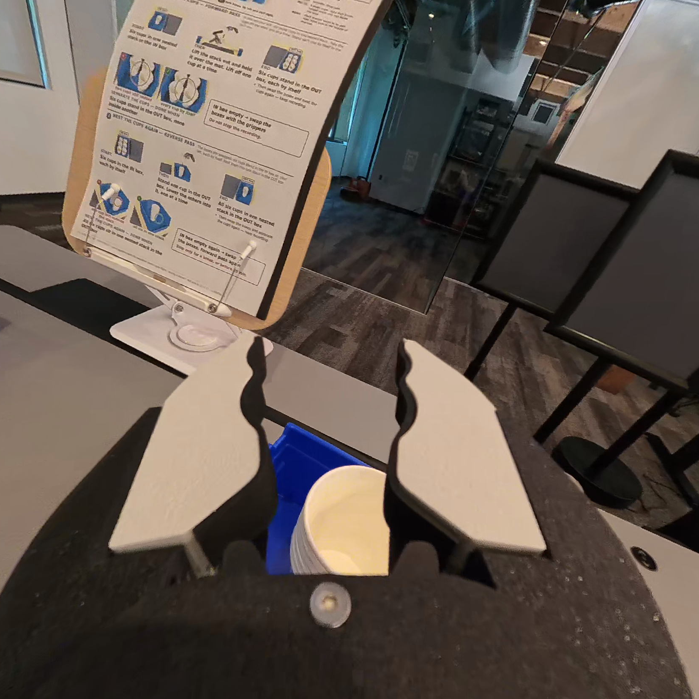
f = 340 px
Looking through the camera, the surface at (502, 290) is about 921mm away.
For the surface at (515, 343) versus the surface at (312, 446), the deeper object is the surface at (515, 343).
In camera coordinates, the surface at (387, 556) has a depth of 254mm.
